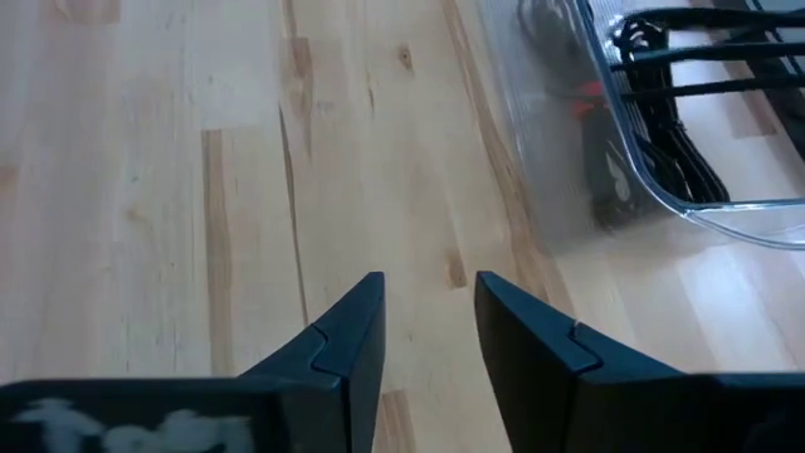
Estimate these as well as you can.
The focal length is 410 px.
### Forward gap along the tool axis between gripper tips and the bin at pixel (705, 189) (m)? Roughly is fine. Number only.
0.13

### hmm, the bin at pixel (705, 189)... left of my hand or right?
right

